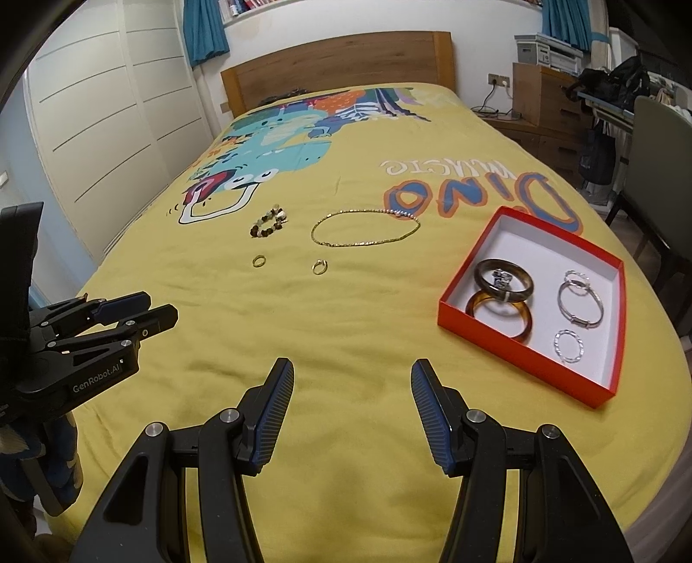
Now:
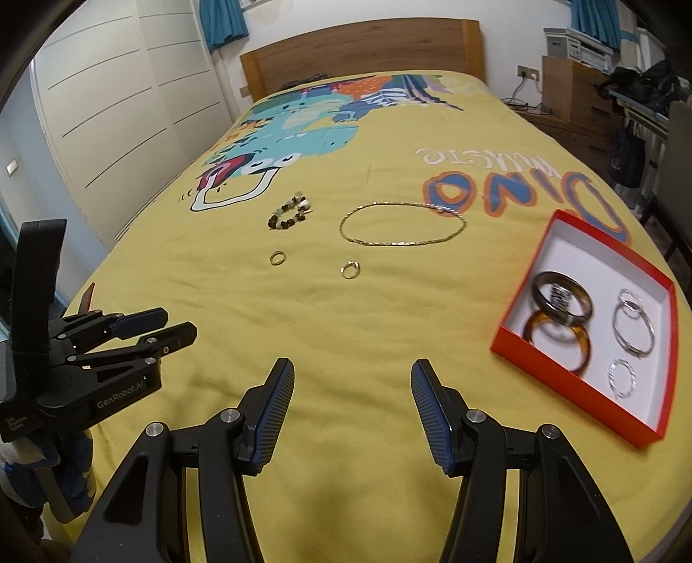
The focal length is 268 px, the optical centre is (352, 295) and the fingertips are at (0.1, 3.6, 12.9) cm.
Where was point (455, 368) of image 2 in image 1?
[403, 340]
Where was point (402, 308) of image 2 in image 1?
[360, 295]
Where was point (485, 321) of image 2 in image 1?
[431, 302]
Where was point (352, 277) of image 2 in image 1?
[320, 273]
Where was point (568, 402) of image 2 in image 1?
[512, 366]
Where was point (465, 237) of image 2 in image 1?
[418, 236]
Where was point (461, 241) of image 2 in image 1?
[414, 239]
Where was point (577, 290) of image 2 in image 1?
[519, 273]
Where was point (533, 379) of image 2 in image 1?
[477, 347]
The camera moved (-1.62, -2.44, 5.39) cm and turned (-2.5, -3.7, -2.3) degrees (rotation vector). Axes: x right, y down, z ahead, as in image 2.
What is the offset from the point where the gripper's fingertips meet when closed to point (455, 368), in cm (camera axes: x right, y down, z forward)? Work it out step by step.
Same point in image 1: (403, 340)
Lens distortion: too large to triangulate
Estimated depth ~ 19.9 cm
Right of the camera ~ 8.3 cm
Down from the camera ~ 5.9 cm
From the fingertips = (right, down, depth) - fingertips = (8.3, 5.9, 19.9) - (0.1, 3.6, 12.9) = (8.2, 2.3, 7.0) cm
Would closing now pinch that exact spot? no
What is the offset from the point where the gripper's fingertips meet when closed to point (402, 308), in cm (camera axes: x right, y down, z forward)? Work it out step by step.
Same point in image 1: (360, 295)
Lens distortion: small
Corrected for the turn = (360, 295) rotated by (2.5, 3.7, 2.3) degrees = (378, 284)
Parallax in x = 378 - 402 = -24 px
Pixels from centre = 378 - 352 = 26 px
Depth = (focal length * move right - pixels from centre * move ahead) / parallax = (268 * (-1.62) - 26 * 5.39) / (-24) = (-434.16 - 140.14) / (-24) = -574.3 / (-24) = 23.9 cm
Right of the camera = (x - centre x) * depth / focal length = (402 - 352) * 23.9 / 268 = 4.5 cm
Down from the camera = (y - centre y) * depth / focal length = (308 - 295) * 23.9 / 268 = 1.2 cm
From the fingertips = (right, down, depth) - fingertips = (4.5, 1.2, 23.9) - (0.1, 3.6, 12.9) = (4.4, -2.4, 11.0) cm
Would closing now pinch that exact spot? no
